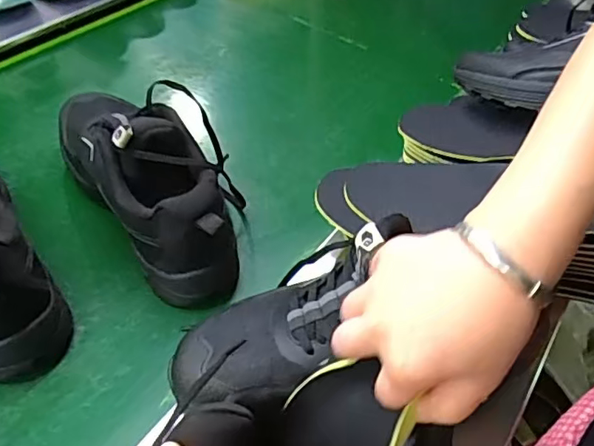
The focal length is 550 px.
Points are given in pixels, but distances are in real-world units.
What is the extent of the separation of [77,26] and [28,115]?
0.22 metres

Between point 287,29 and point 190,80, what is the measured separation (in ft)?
0.74

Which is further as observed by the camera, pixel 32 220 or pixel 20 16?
pixel 20 16

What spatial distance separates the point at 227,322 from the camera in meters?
0.43

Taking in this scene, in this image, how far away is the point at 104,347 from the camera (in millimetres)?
522

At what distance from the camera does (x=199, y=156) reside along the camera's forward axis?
53.9 cm

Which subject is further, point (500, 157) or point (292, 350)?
point (500, 157)

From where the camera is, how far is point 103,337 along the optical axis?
52.8 cm

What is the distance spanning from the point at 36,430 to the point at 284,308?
0.752ft

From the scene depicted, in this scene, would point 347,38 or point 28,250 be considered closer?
point 28,250

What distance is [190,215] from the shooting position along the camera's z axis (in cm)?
46.8

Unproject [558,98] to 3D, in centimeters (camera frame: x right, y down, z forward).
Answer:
(13.1, -6.3, 25.9)

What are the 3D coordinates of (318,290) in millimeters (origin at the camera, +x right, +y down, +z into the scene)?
(18, 50, 413)

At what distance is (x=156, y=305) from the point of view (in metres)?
0.55

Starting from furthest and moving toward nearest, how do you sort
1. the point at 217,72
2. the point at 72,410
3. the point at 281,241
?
the point at 217,72 > the point at 281,241 > the point at 72,410

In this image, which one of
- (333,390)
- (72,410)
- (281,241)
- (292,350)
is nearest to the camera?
(333,390)

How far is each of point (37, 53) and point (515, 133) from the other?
0.74 meters

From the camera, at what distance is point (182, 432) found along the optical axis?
0.29m

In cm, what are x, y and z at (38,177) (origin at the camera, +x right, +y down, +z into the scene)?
(-29.8, -5.3, 67.8)

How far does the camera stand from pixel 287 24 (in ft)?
3.21

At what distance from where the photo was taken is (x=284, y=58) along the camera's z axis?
896 mm

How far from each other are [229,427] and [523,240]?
0.18 meters

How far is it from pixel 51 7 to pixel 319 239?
0.68 m
